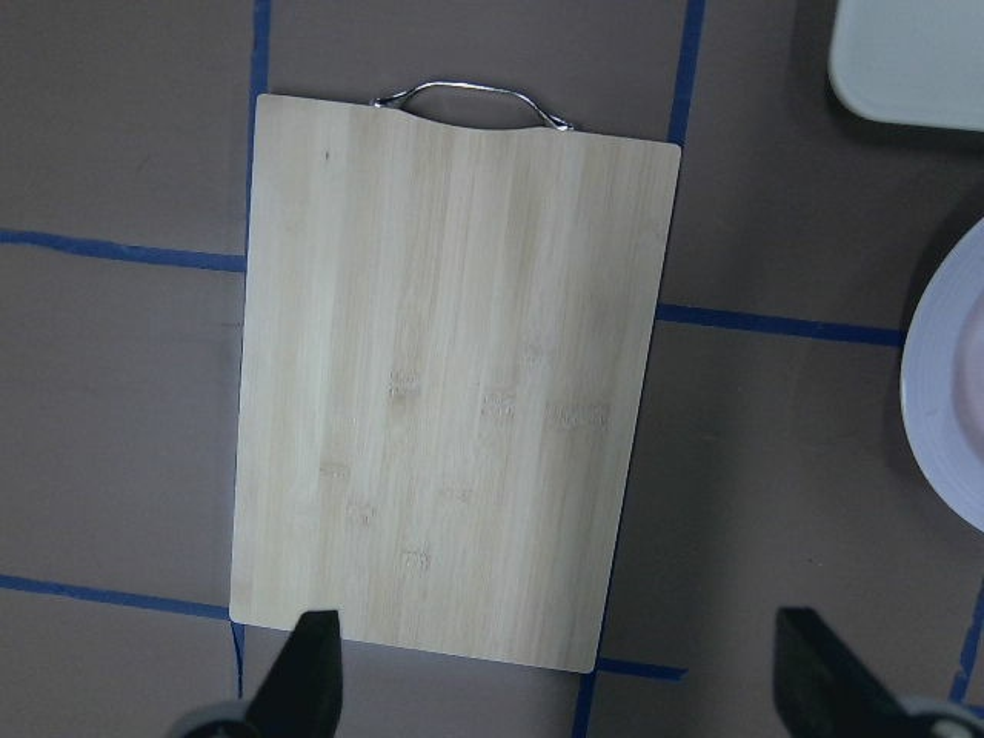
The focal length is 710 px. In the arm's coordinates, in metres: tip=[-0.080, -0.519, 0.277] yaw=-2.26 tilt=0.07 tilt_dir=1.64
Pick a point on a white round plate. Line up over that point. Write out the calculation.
White round plate: pixel (944, 345)
Where the gripper would land: (542, 394)
Offset right in the image ≈ 0.221 m
Offset up in the image ≈ 0.029 m
Image right, in the arm's axes = (cos(yaw), sin(yaw)) = (cos(-2.26), sin(-2.26)) = (-0.636, -0.772)
Image up, in the arm's axes = (-sin(yaw), cos(yaw)) = (0.772, -0.636)
Move = offset right * image right + offset up * image up = 0.221 * (-0.636, -0.772) + 0.029 * (0.772, -0.636) = (-0.118, -0.189) m
Goal = tip + move = (-0.080, -0.519) + (-0.118, -0.189) = (-0.198, -0.708) m
Distance to move = sqrt((-0.118)^2 + (-0.189)^2) = 0.223 m
Lined up already (within 0.02 m)? 0.223 >= 0.02, so no
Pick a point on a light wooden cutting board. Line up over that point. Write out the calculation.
Light wooden cutting board: pixel (452, 283)
Where the gripper would land: (542, 394)
Offset right in the image ≈ -0.053 m
Offset up in the image ≈ 0.067 m
Image right, in the arm's axes = (cos(yaw), sin(yaw)) = (cos(-2.26), sin(-2.26)) = (-0.636, -0.772)
Image up, in the arm's axes = (-sin(yaw), cos(yaw)) = (0.772, -0.636)
Move = offset right * image right + offset up * image up = -0.053 * (-0.636, -0.772) + 0.067 * (0.772, -0.636) = (0.085, -0.002) m
Goal = tip + move = (-0.080, -0.519) + (0.085, -0.002) = (0.005, -0.521) m
Distance to move = sqrt(0.085^2 + (-0.002)^2) = 0.085 m
Lined up already (within 0.02 m)? 0.085 >= 0.02, so no
